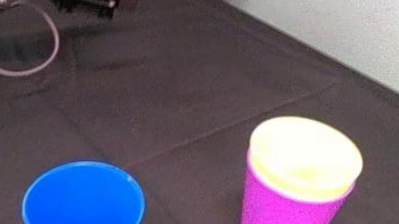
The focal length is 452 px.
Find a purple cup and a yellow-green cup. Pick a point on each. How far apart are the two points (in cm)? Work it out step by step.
Purple cup: at (292, 222), depth ≈ 26.0 cm
Yellow-green cup: at (304, 157), depth ≈ 26.5 cm
Gap across the image ≈ 3.8 cm
Depth gap = 26.5 - 26.0 = 0.5 cm
Straight-line distance = √(gap across the image² + depth gap²) = √(3.8² + 0.5²) = 3.8 cm
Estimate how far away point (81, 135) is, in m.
0.42
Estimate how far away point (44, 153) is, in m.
0.39
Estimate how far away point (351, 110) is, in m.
0.47
